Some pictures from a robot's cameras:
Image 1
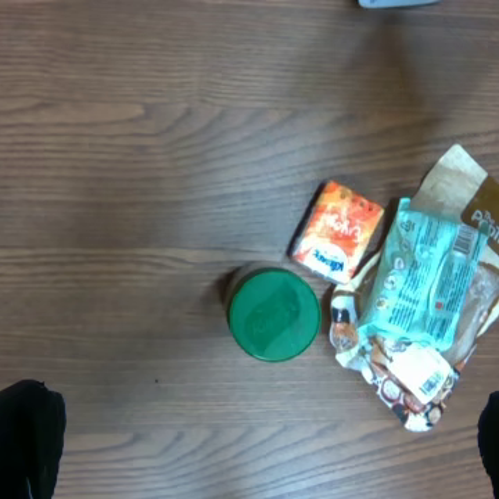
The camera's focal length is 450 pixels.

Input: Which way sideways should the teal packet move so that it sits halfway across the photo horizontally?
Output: left
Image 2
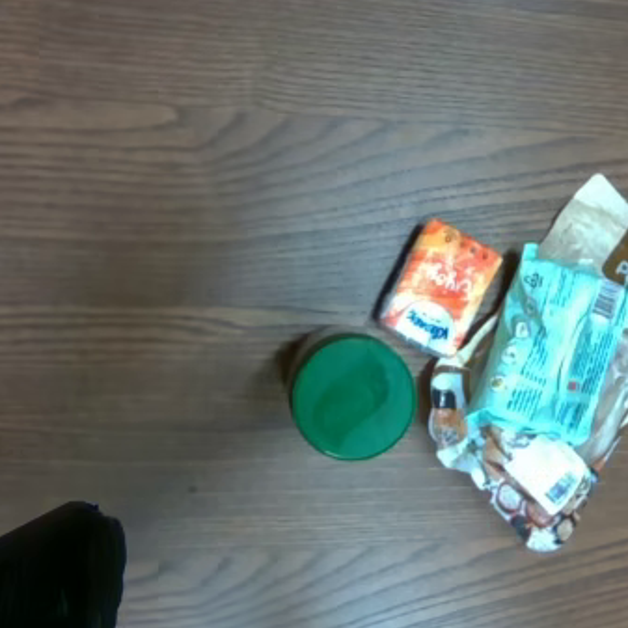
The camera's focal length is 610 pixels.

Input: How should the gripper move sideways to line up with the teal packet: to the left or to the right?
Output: right
